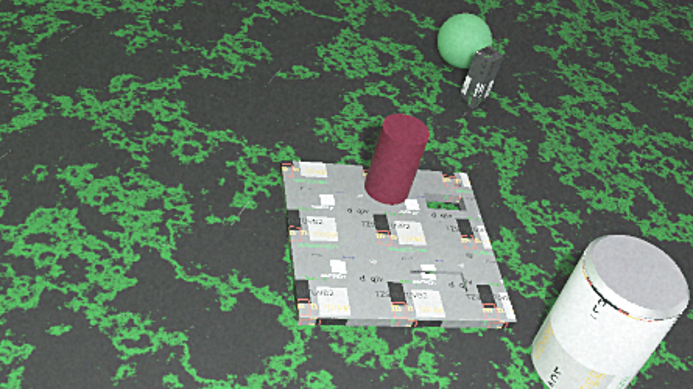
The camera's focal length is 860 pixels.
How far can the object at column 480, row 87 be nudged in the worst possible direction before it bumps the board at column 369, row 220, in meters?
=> roughly 0.11 m
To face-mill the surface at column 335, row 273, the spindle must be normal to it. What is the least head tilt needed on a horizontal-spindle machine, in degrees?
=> roughly 90 degrees
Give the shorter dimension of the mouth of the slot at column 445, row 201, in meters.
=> roughly 0.02 m
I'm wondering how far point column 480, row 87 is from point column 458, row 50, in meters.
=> roughly 0.06 m
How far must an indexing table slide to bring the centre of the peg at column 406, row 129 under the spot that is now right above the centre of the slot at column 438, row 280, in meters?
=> roughly 0.10 m
